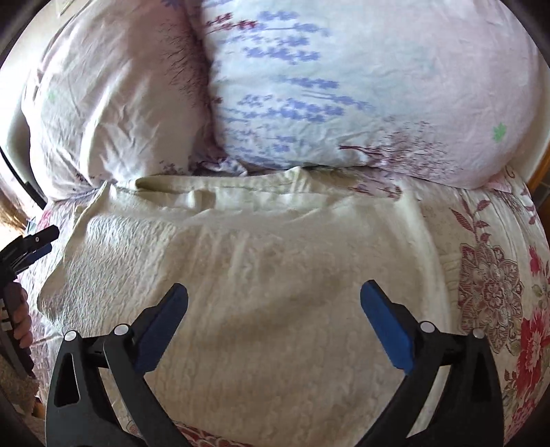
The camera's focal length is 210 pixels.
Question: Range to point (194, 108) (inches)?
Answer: About 7.4 in.

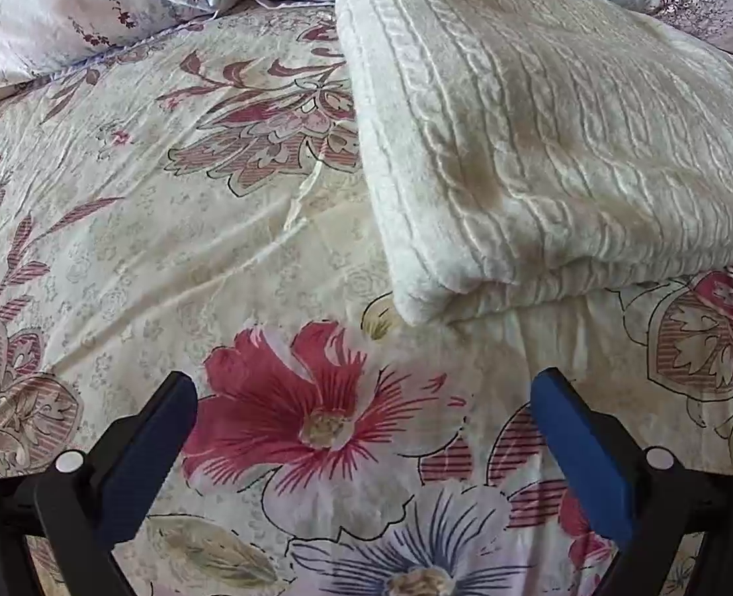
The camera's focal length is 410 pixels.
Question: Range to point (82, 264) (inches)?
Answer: About 5.4 in.

